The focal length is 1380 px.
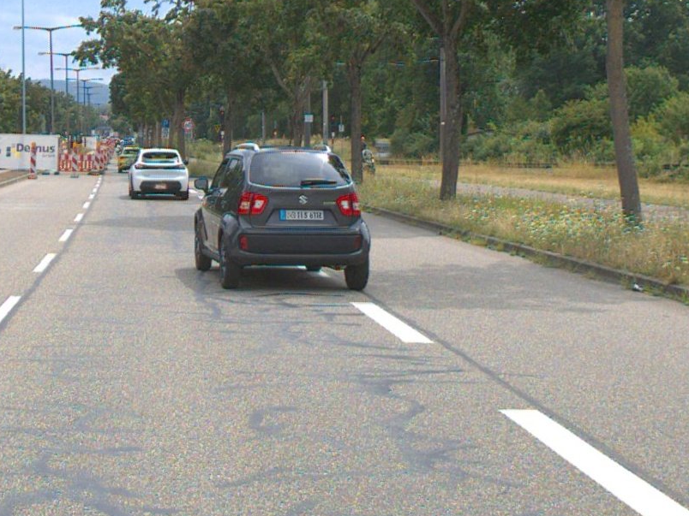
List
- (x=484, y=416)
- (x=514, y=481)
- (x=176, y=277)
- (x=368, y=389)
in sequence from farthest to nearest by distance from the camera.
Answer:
1. (x=176, y=277)
2. (x=368, y=389)
3. (x=484, y=416)
4. (x=514, y=481)

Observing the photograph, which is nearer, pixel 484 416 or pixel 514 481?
pixel 514 481

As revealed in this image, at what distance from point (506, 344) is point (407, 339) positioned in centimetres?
79

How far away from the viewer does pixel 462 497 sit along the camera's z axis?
630cm

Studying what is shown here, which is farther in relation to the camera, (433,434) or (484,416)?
(484,416)

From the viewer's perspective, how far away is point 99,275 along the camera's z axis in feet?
54.6

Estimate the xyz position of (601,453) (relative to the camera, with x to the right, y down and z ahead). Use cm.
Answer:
(130, 95, 739)

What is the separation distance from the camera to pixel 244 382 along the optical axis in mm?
9173

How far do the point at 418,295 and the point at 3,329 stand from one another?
5093 mm

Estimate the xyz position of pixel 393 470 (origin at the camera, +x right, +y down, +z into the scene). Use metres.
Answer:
(0.23, 0.98, 6.86)

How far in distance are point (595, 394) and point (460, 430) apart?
1656mm

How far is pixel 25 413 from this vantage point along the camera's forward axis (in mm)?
7831

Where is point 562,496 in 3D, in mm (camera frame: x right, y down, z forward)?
(964, 1013, 6453)

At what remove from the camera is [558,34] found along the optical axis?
3246cm

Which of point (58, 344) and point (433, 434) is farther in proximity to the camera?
point (58, 344)

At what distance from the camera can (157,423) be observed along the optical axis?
7.74 metres

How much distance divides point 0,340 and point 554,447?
504 cm

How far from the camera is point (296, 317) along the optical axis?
12824 mm

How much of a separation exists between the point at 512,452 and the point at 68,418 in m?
2.48

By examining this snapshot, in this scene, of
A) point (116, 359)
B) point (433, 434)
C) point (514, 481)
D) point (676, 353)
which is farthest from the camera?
point (676, 353)

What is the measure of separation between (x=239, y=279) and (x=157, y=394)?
241 inches

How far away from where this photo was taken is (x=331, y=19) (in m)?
46.3

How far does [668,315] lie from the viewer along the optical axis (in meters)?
13.7
